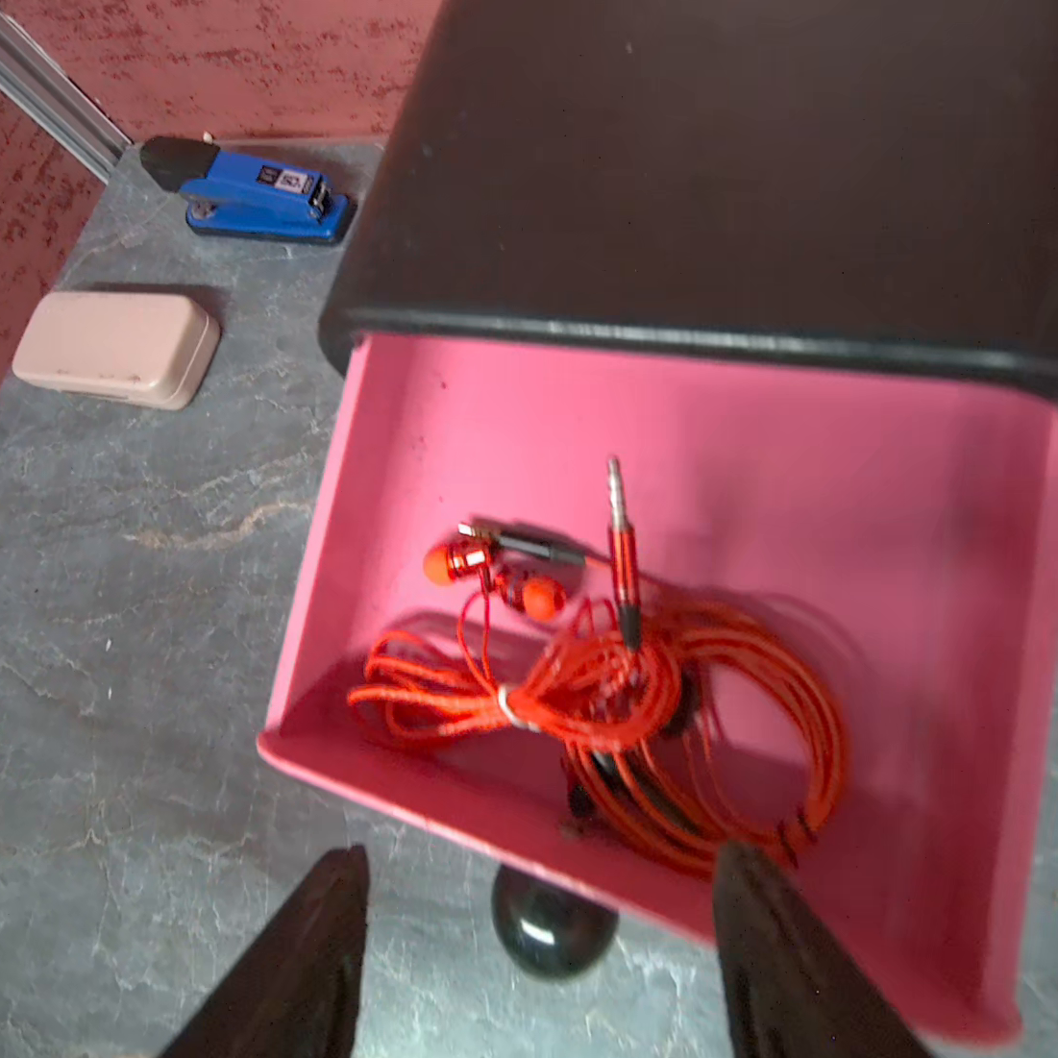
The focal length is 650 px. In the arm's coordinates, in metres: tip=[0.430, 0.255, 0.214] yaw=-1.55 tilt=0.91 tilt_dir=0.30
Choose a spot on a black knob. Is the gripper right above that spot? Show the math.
Black knob: at (553, 928)
Spot straight below the gripper: (604, 864)
Gap right in the picture ≈ -0.015 m
Gap up in the picture ≈ -0.013 m
Picture right, in the arm's axes = (cos(yaw), sin(yaw)) = (cos(-1.55), sin(-1.55)) = (0.021, -1.000)
Picture up, in the arm's axes = (-sin(yaw), cos(yaw)) = (1.000, 0.021)
Move = gap right × picture right + gap up × picture up = -0.015 × (0.021, -1.000) + (-0.013) × (1.000, 0.021) = (-0.013, 0.015) m
Goal = tip + move = (0.430, 0.255) + (-0.013, 0.015) = (0.417, 0.270) m
Length of the move = √((-0.013)² + 0.015²) = 0.01985 m
Lined up (within 0.02 m)? 0.01985 < 0.02, so yes
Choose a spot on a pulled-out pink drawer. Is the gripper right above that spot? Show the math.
Pulled-out pink drawer: at (866, 500)
Spot straight below the gripper: (604, 864)
Gap right in the picture ≈ 0.065 m
Gap up in the picture ≈ 0.076 m
Picture right, in the arm's axes = (cos(yaw), sin(yaw)) = (cos(-1.55), sin(-1.55)) = (0.021, -1.000)
Picture up, in the arm's axes = (-sin(yaw), cos(yaw)) = (1.000, 0.021)
Move = gap right × picture right + gap up × picture up = 0.065 × (0.021, -1.000) + 0.076 × (1.000, 0.021) = (0.077, -0.063) m
Goal = tip + move = (0.430, 0.255) + (0.077, -0.063) = (0.507, 0.192) m
Length of the move = √(0.077² + (-0.063)²) = 0.099 m
Lined up (within 0.02 m)? 0.099 ≥ 0.02, so no
